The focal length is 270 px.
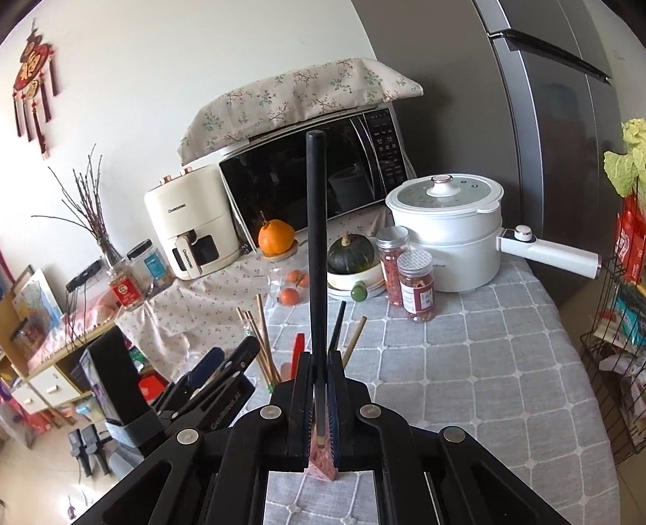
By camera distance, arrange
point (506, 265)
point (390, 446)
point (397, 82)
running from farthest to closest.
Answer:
point (397, 82) > point (506, 265) > point (390, 446)

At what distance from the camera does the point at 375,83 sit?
1.795ft

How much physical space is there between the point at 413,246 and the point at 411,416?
0.902 feet

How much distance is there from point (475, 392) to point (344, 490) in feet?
0.721

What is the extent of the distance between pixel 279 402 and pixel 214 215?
694mm

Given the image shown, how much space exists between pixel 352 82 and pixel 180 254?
23.86 inches

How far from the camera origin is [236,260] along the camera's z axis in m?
0.747

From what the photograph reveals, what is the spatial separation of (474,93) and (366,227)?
48.9 cm

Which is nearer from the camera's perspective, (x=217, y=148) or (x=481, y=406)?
(x=481, y=406)

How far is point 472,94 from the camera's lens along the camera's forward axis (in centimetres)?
49.8

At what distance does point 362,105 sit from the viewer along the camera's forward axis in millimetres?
579

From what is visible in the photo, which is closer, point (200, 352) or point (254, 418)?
point (254, 418)

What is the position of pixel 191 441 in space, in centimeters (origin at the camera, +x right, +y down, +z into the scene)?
(-3.9, 5.1, 5.8)

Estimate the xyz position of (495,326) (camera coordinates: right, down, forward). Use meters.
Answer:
(0.291, 0.100, 0.378)

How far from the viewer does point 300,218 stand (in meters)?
0.682

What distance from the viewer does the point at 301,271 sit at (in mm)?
663

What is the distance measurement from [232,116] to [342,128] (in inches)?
10.28

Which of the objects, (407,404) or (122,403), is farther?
(407,404)

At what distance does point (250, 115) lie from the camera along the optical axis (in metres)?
0.527

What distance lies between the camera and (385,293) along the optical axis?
557mm

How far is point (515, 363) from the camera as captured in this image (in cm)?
30.5

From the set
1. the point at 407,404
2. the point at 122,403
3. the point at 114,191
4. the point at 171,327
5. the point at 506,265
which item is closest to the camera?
the point at 122,403

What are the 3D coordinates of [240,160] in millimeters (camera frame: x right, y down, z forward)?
(-191, -242, 581)
